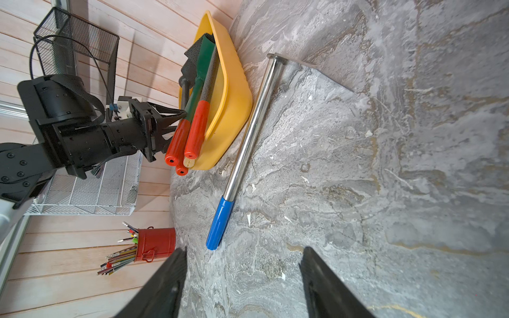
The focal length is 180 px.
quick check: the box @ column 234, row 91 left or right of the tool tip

Left.

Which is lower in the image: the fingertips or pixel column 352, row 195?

The fingertips.

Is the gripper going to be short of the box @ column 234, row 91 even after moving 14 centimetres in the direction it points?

Yes.

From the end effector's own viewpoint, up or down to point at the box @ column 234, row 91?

Up.

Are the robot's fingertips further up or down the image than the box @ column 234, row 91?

Down.

